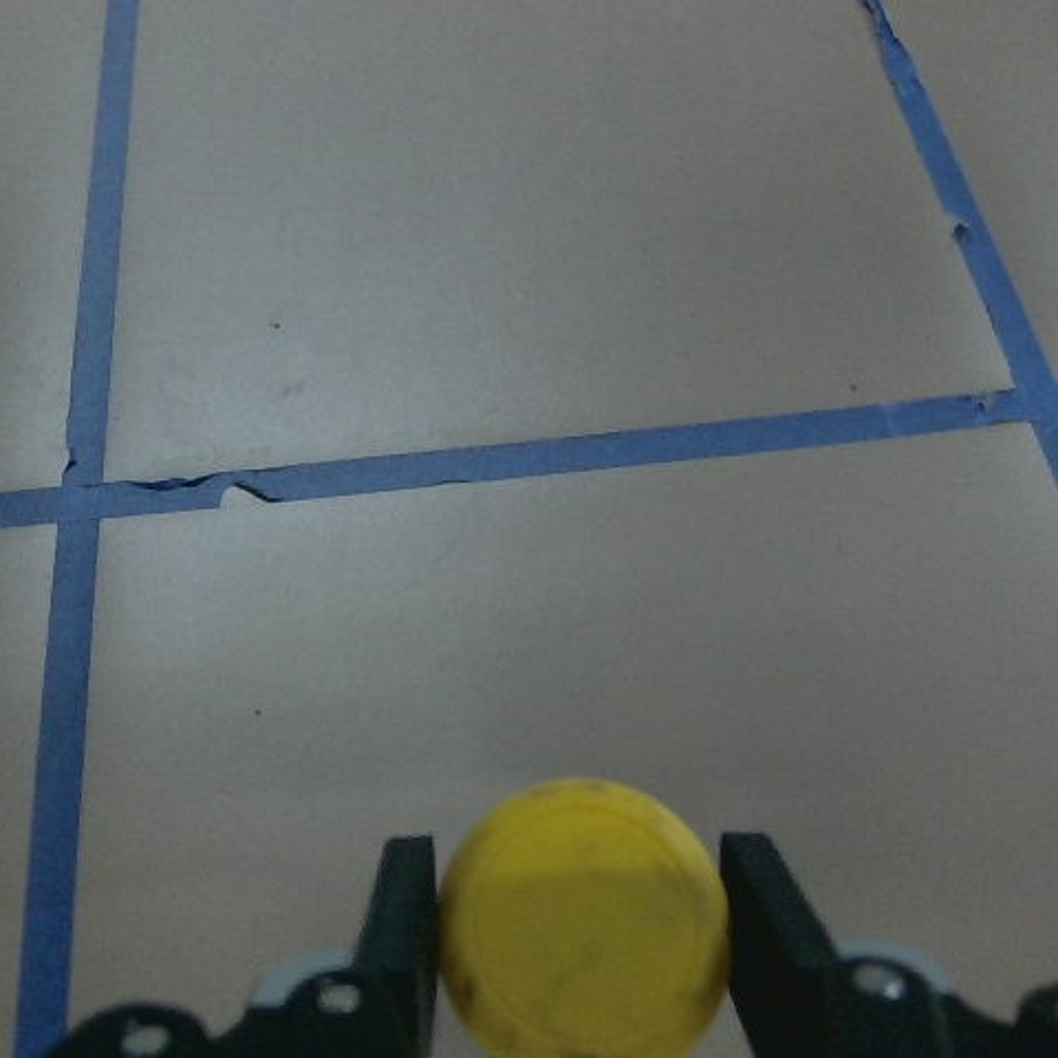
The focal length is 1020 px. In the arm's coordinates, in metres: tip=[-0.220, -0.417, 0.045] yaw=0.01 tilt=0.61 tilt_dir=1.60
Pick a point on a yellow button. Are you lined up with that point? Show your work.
Yellow button: pixel (587, 937)
Going straight down, the gripper lands at: (577, 905)
Error right in the image: about 0.000 m
Error up in the image: about -0.008 m
Image right, in the arm's axes = (cos(yaw), sin(yaw)) = (cos(0.01), sin(0.01)) = (1.000, 0.010)
Image up, in the arm's axes = (-sin(yaw), cos(yaw)) = (-0.010, 1.000)
Move = error right * image right + error up * image up = 0.000 * (1.000, 0.010) + (-0.008) * (-0.010, 1.000) = (0.000, -0.008) m
Target = tip + move = (-0.220, -0.417) + (0.000, -0.008) = (-0.220, -0.425) m
Distance to move = sqrt(0.000^2 + (-0.008)^2) = 0.008 m
Lined up (within 0.02 m)? 0.008 < 0.02, so yes
